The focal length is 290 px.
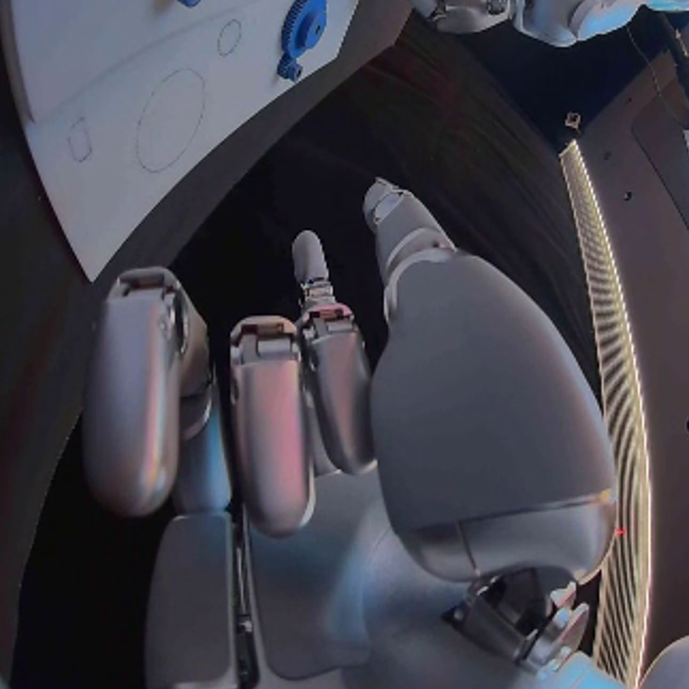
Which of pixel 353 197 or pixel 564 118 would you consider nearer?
pixel 353 197

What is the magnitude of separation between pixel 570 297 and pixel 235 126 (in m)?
2.464

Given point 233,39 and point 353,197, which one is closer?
point 233,39

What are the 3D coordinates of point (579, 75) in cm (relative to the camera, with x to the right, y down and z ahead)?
(295.3, -272.0, 216.5)

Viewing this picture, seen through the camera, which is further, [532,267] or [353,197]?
[532,267]

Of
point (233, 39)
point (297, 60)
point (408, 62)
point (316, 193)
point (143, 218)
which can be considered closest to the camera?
point (233, 39)

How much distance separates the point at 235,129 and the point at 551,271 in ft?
7.305

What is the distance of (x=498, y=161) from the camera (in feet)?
5.781

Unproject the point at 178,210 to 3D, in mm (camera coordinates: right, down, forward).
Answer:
(-156, -93, 231)

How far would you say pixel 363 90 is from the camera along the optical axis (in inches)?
48.70

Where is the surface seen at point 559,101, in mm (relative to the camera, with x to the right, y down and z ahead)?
(2795, -2533, 2491)

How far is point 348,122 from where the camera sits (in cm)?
113.5

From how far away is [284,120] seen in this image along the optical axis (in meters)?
0.339

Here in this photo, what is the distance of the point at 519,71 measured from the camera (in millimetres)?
2383

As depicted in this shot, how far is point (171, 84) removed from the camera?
13.2cm

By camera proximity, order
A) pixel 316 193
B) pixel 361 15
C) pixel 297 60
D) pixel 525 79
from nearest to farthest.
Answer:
pixel 297 60 → pixel 361 15 → pixel 316 193 → pixel 525 79

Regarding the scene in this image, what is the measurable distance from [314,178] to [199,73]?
902 mm

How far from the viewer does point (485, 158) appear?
1.668 metres

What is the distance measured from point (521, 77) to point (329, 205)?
3428mm

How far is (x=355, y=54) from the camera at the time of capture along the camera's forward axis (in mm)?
408

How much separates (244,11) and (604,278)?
2.945m

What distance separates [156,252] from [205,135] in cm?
9.6

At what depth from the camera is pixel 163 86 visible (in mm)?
126
